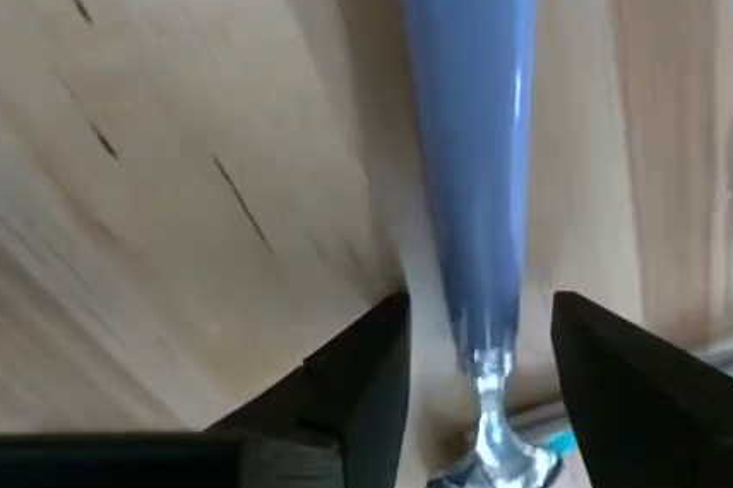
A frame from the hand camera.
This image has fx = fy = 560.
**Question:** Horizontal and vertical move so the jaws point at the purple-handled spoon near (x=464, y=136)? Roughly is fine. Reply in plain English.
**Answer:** 6 millimetres left and 38 millimetres up in the gripper's frame.

